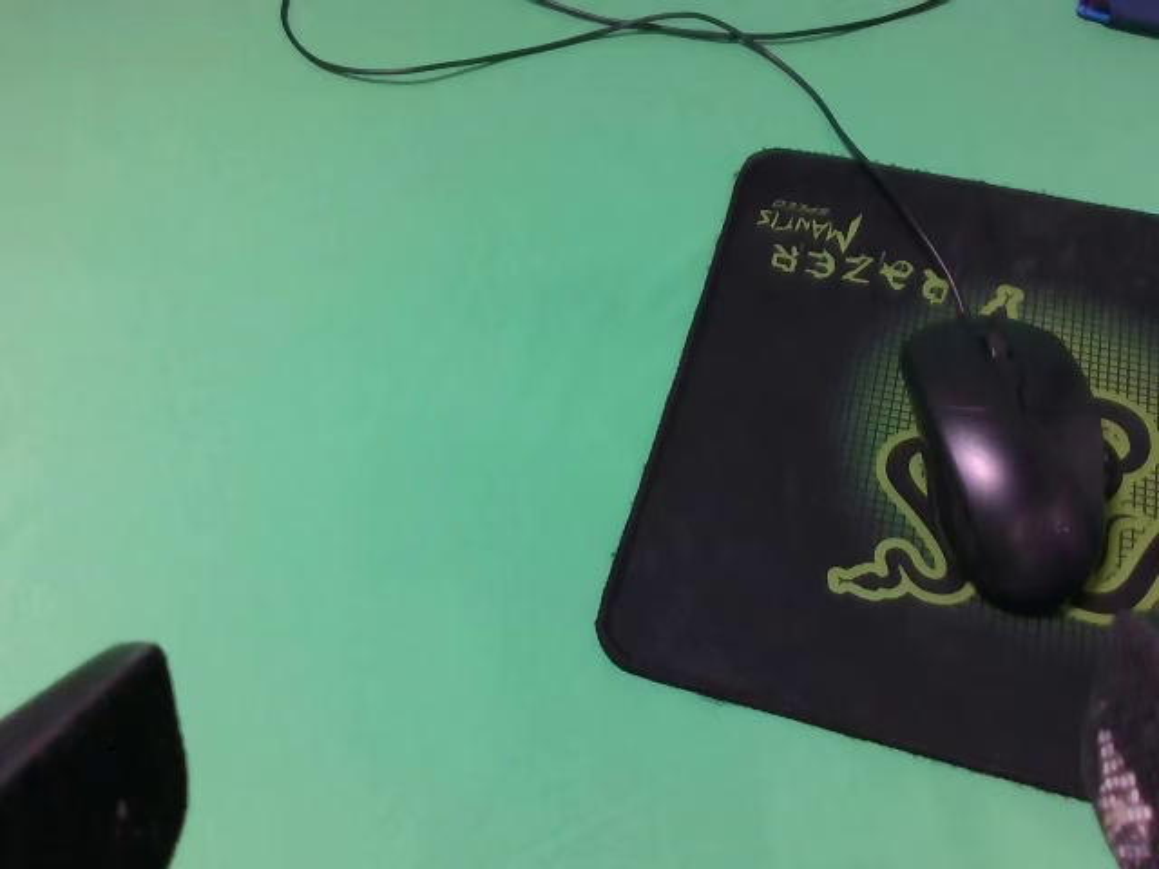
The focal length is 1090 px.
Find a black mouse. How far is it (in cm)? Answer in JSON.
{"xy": [1009, 464], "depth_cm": 35.9}
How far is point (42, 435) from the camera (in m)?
0.42
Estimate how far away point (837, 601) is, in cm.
37.1
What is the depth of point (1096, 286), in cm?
43.9
